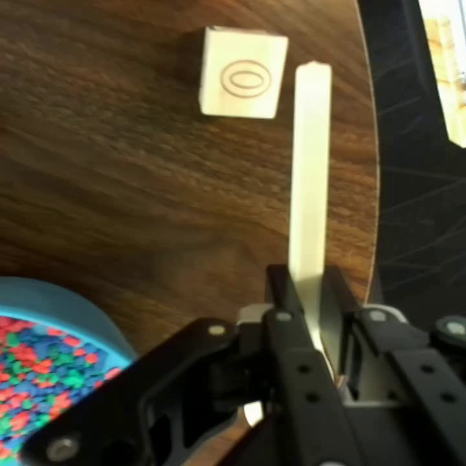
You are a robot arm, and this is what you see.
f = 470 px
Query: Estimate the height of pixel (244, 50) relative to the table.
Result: ~2.9 cm.
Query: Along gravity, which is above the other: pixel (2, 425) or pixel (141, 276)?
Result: Pixel (2, 425).
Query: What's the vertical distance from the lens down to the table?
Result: ~21.5 cm.
